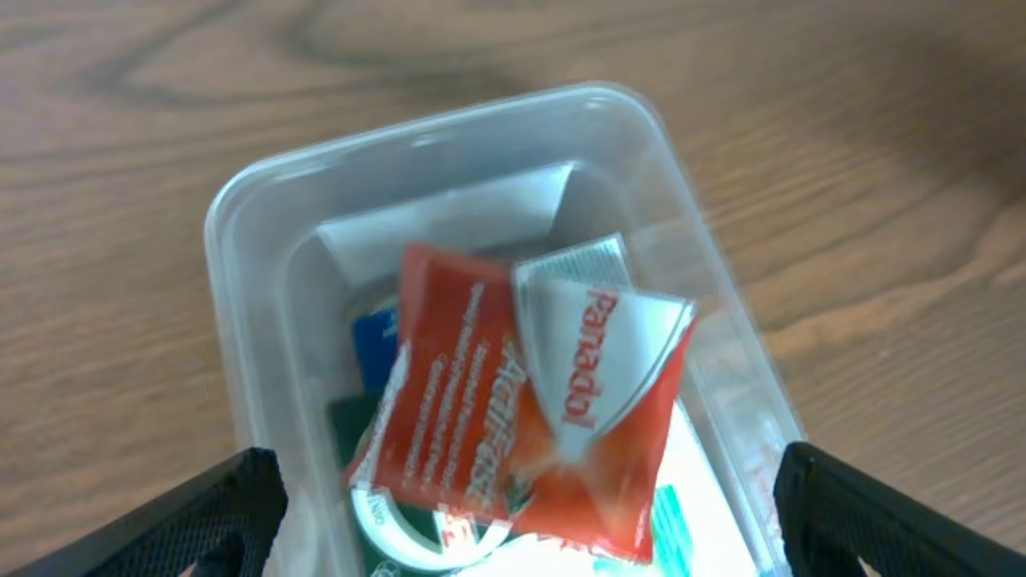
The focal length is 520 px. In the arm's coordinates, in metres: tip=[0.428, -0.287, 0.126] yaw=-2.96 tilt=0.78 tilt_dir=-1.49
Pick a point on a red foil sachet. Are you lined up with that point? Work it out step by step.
Red foil sachet: at (465, 433)
Going straight down, the gripper lands at: (493, 468)
Offset right in the image ≈ -0.008 m
Offset up in the image ≈ 0.010 m
Image right, in the arm's axes = (cos(yaw), sin(yaw)) = (cos(-2.96), sin(-2.96)) = (-0.984, -0.181)
Image up, in the arm's axes = (-sin(yaw), cos(yaw)) = (0.181, -0.984)
Move = offset right × image right + offset up × image up = -0.008 × (-0.984, -0.181) + 0.010 × (0.181, -0.984) = (0.010, -0.008) m
New position = tip + move = (0.428, -0.287) + (0.010, -0.008) = (0.438, -0.295) m
Distance to move = √(0.010² + (-0.008)²) = 0.013 m
Lined up (within 0.02 m)? 0.013 < 0.02, so yes
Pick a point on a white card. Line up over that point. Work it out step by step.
White card: at (465, 225)
Going straight down, the gripper lands at: (493, 468)
Offset right in the image ≈ -0.012 m
Offset up in the image ≈ 0.092 m
Image right, in the arm's axes = (cos(yaw), sin(yaw)) = (cos(-2.96), sin(-2.96)) = (-0.984, -0.181)
Image up, in the arm's axes = (-sin(yaw), cos(yaw)) = (0.181, -0.984)
Move = offset right × image right + offset up × image up = -0.012 × (-0.984, -0.181) + 0.092 × (0.181, -0.984) = (0.028, -0.088) m
New position = tip + move = (0.428, -0.287) + (0.028, -0.088) = (0.456, -0.375) m
Distance to move = √(0.028² + (-0.088)²) = 0.092 m
Lined up to begin with (within 0.02 m)? 0.092 ≥ 0.02, so no
